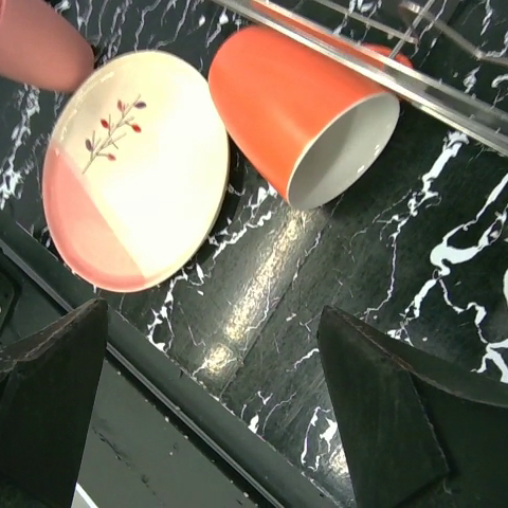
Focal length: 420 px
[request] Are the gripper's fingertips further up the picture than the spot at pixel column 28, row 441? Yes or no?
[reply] yes
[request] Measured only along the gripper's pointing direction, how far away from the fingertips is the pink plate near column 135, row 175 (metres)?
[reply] 0.211
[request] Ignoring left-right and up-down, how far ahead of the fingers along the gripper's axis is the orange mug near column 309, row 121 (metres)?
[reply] 0.112
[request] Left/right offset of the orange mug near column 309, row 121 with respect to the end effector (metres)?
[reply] right by 0.052
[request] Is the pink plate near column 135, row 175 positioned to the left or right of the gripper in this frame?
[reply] left
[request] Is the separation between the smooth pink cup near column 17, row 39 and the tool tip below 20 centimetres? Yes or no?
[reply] no
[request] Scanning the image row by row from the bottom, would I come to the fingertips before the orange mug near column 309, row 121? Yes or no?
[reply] yes
